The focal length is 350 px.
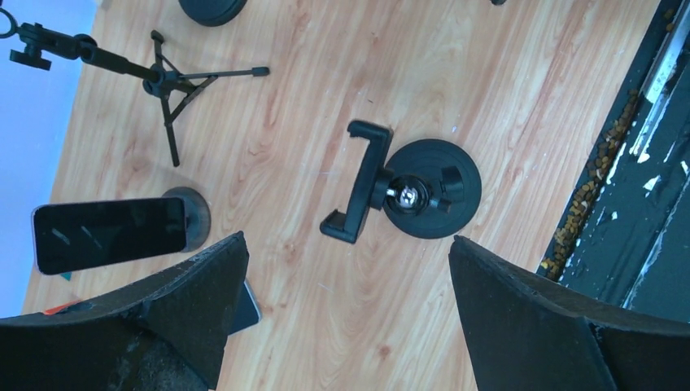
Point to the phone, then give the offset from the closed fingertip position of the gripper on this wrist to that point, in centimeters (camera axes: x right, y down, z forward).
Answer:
[106,235], offset (-26.4, 2.2, 22.8)

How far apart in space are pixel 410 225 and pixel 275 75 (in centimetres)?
25.7

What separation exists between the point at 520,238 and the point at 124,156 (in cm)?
55.7

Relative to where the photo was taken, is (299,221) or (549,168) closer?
(549,168)

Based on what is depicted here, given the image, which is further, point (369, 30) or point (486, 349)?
point (369, 30)

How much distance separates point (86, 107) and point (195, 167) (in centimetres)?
22.6

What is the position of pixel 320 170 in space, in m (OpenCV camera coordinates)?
(-0.038, -0.035, 0.440)

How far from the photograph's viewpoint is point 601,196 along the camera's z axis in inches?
14.09

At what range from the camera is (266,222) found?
0.464 meters

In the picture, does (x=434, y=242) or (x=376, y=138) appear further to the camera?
(x=434, y=242)

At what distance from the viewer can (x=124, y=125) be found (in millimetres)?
526

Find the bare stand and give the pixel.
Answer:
[443, 212]

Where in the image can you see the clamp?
(359,183)

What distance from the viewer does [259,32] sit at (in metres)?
0.458

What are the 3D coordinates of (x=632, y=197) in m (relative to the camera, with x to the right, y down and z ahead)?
(0.282, -0.001, 0.349)

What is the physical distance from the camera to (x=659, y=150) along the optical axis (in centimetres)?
34.2

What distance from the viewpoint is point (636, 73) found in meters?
0.347

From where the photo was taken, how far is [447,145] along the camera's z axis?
0.387 metres

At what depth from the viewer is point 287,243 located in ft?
1.501

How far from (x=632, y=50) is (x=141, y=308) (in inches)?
17.93
